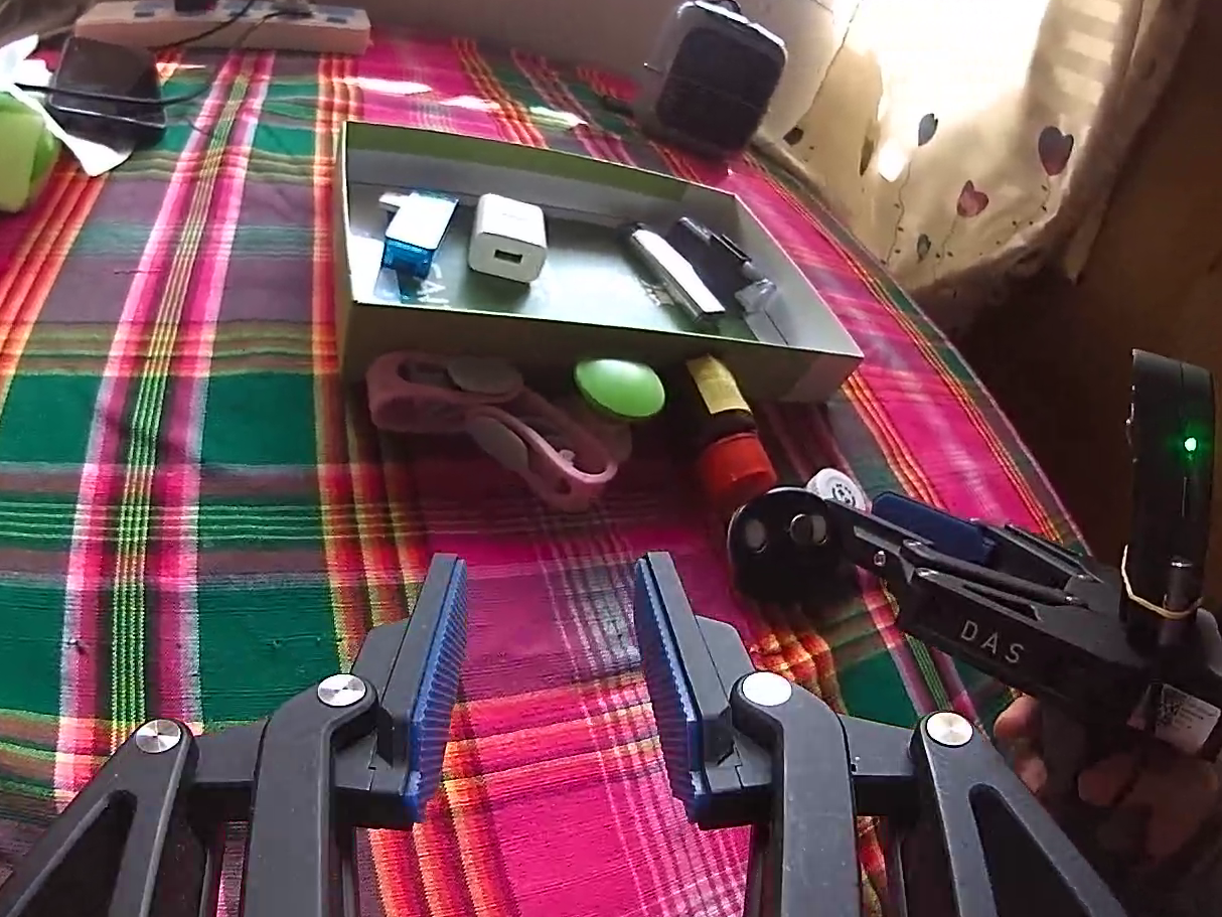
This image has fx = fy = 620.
Which side of centre, left or right, is the only one the white power strip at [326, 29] is absent from? -> right
Which side of the white charger needs a block so the white power strip can't slide sideways into it, left or right, from the camera's view? -> left
At a constant speed, which of the white power strip or the white charger would the camera reach sooner if heading straight for it? -> the white charger
Which of the white power strip or the white charger leaves more empty space between itself and the top of the image? -> the white charger
Making a collage where they overlap and the real depth order is kept, which of the white charger or the white power strip goes behind? -> the white power strip
